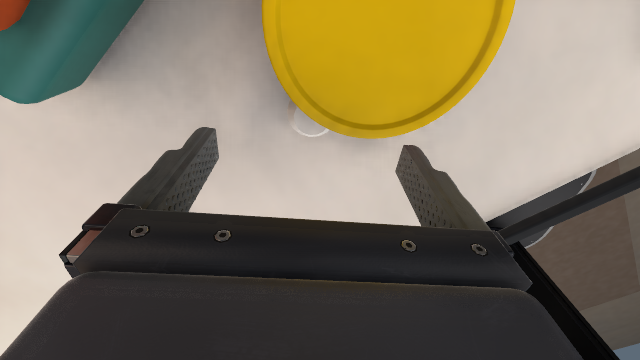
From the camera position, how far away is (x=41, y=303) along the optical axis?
0.288 meters

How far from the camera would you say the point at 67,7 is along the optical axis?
0.101 m

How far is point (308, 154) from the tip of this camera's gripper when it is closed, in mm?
31

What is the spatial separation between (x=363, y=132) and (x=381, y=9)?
1.91 inches

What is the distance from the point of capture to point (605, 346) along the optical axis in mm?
649

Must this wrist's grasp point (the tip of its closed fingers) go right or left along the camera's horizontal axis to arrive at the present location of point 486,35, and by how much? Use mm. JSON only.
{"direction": "right", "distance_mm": 71}

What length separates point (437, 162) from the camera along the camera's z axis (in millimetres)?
201

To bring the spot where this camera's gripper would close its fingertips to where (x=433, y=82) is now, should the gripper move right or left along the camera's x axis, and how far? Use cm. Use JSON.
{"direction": "right", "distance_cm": 5.4}

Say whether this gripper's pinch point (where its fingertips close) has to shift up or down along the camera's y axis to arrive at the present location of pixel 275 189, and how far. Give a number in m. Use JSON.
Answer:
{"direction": "down", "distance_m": 0.025}

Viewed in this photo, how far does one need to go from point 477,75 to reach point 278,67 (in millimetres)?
83

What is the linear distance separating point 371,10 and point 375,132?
49 millimetres

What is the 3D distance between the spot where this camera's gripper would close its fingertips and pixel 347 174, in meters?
0.051

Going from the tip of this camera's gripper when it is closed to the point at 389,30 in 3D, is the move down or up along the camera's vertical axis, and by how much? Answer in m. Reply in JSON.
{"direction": "up", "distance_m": 0.040}

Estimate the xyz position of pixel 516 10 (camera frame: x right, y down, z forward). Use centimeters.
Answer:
(10.8, -9.3, 14.6)

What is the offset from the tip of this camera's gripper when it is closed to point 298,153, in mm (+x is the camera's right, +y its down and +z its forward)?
(-10, -2, 30)

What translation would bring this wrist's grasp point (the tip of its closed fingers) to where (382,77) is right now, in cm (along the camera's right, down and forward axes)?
(3.2, -2.6, -5.0)

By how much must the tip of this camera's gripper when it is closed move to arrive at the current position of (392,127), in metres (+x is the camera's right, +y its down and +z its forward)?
(0.039, -0.007, -0.039)

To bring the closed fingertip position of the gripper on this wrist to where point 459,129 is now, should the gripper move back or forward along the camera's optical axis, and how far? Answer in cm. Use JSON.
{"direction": "forward", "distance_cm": 2.3}

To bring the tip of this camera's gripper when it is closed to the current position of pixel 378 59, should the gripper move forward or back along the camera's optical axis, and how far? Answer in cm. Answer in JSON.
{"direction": "back", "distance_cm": 5.4}

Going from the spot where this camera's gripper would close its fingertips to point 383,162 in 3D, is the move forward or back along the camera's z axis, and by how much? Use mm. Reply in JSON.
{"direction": "forward", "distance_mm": 37}
